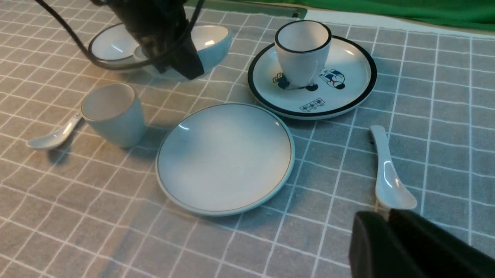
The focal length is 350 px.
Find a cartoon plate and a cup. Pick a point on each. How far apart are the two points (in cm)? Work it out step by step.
Cartoon plate: at (322, 100), depth ≈ 51.6 cm
Cup: at (110, 106), depth ≈ 48.1 cm
Offset across the image ≈ 29.7 cm
Depth offset = 51.6 − 48.1 = 3.5 cm
Total distance = √(offset across the image² + depth offset²) = √(29.7² + 3.5²) = 29.9 cm
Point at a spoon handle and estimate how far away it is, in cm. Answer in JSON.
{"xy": [377, 129], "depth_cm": 47.1}
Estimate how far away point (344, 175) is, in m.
0.441
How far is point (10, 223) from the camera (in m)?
0.448
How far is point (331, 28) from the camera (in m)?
0.636
